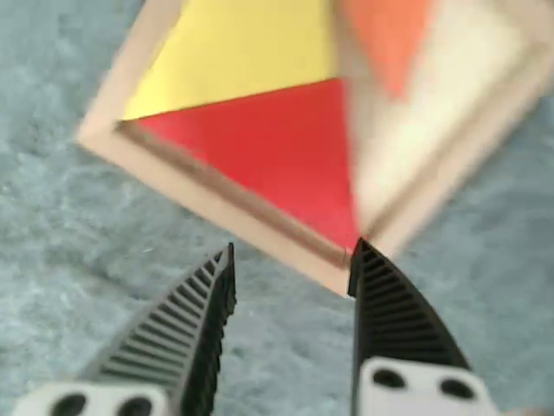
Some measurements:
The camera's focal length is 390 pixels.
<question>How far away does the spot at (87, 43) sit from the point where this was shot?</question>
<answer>~4.7 inches</answer>
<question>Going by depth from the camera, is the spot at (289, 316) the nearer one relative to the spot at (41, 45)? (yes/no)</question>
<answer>no</answer>
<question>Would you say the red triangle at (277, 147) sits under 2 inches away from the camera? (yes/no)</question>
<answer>no</answer>
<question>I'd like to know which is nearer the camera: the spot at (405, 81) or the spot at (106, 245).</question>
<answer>the spot at (405, 81)</answer>
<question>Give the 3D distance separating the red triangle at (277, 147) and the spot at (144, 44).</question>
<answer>~2.0 inches</answer>
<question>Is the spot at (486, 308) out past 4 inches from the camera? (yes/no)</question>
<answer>yes</answer>
